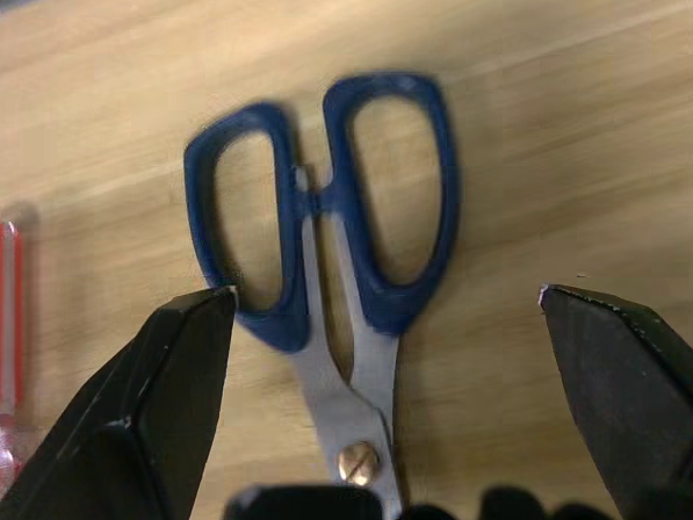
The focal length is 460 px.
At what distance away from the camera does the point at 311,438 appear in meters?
0.131

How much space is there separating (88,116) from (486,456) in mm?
197

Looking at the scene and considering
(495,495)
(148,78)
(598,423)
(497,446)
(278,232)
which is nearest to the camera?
(495,495)

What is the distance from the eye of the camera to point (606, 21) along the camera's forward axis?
14.5 cm

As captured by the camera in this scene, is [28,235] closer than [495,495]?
No

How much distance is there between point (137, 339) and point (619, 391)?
79 mm

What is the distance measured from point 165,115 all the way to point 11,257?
0.078 meters

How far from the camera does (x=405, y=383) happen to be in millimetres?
129

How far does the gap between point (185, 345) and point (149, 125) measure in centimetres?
13.6

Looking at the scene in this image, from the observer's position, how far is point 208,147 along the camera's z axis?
164mm

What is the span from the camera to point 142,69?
19.0 cm

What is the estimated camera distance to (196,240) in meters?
0.153

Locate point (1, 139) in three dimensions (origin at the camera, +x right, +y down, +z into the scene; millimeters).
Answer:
(-152, -53, 202)

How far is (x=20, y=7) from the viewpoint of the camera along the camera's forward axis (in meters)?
0.224

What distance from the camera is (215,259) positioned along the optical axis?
152 mm

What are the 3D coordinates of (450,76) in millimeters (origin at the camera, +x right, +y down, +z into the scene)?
(35, -62, 154)

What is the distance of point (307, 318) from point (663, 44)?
139 millimetres

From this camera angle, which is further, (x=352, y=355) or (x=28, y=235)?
(x=28, y=235)

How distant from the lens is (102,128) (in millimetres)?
188

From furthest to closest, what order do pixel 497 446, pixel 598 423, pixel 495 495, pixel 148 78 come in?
pixel 148 78
pixel 497 446
pixel 598 423
pixel 495 495

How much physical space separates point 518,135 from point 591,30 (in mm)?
43

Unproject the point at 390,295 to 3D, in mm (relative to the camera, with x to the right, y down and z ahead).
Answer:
(13, 10, 133)

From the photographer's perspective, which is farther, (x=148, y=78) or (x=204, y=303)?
(x=148, y=78)
